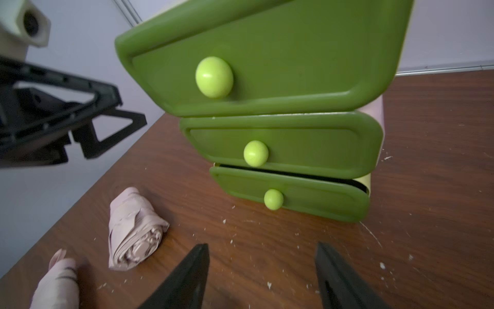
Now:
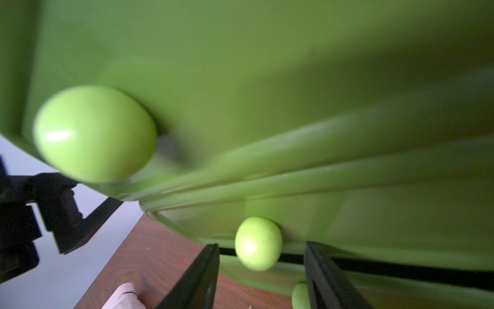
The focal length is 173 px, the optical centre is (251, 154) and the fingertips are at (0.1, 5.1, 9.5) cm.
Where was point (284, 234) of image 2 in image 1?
[269, 154]
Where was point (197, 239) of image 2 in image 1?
[208, 156]
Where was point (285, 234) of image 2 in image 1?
[270, 154]
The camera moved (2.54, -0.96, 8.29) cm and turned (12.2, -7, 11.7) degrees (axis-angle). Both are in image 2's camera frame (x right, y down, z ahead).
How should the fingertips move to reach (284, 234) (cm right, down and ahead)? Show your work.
Match in image 1: (269, 154)
Lens distortion: small, but non-square pixels can throw off triangulation
Estimated depth ≈ 8.9 cm
Right of the camera ≈ 1.7 cm
Down from the camera ≈ 3.8 cm
Offset = (right, down, depth) - fingertips = (1.7, 3.8, 8.9) - (0.1, 5.1, 9.5) = (1.6, -1.3, -0.6) cm
Between the fingers? maybe
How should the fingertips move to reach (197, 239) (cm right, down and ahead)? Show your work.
Match in image 1: (208, 156)
Lens distortion: small, but non-square pixels can throw off triangulation
Estimated depth ≈ 13.6 cm
Right of the camera ≈ -4.2 cm
Down from the camera ≈ 6.2 cm
Offset = (right, down, depth) - fingertips = (-4.2, 6.2, 13.6) - (0.1, 5.1, 9.5) = (-4.3, 1.1, 4.1) cm
Between the fingers? no
